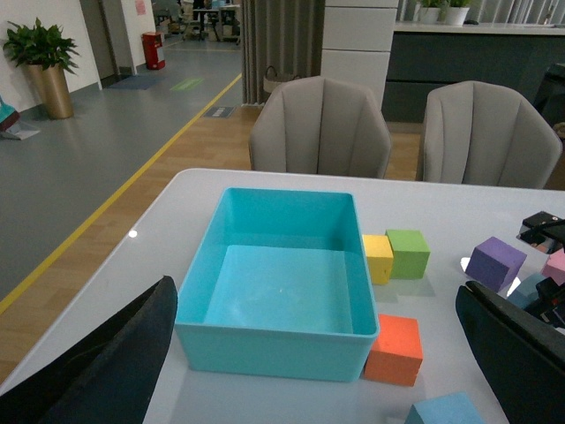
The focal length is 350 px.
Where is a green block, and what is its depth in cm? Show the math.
Pixel: (410, 251)
Edge pixels: (407, 230), (407, 278)
Apparent size = 278 − 230 = 48 px
Real size ≈ 8.3 cm
Depth = focal length × real size ÷ apparent size = 350 × 8.3 ÷ 48 = 60.5 cm
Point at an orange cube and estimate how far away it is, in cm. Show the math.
Pixel: (395, 358)
Edge pixels: (390, 382), (402, 317)
Apparent size = √((402 − 390)² + (382 − 317)²) = 66 px
Real size ≈ 8.1 cm
Depth = focal length × real size ÷ apparent size = 350 × 8.1 ÷ 66 = 43.0 cm
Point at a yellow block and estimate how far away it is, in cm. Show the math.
Pixel: (377, 245)
Edge pixels: (375, 235), (385, 283)
Apparent size = √((385 − 375)² + (283 − 235)²) = 49 px
Real size ≈ 8.0 cm
Depth = focal length × real size ÷ apparent size = 350 × 8.0 ÷ 49 = 57.1 cm
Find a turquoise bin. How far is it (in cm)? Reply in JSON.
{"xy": [277, 302], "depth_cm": 55.4}
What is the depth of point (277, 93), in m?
0.990
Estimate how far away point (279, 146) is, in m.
1.032
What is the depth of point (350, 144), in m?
1.013
